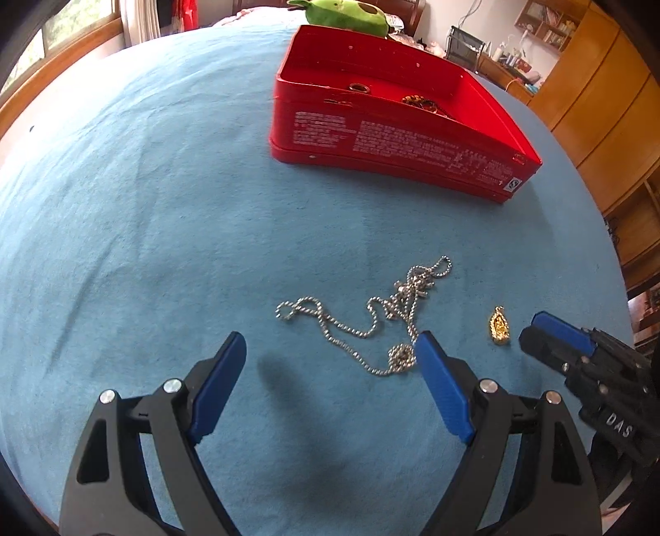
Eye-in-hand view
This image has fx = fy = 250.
- range to point column 377, row 332: 143 millimetres
- true distance point column 338, row 139 to point column 377, row 332: 133 millimetres
- sensor-to-point column 349, row 118 distance: 146 millimetres
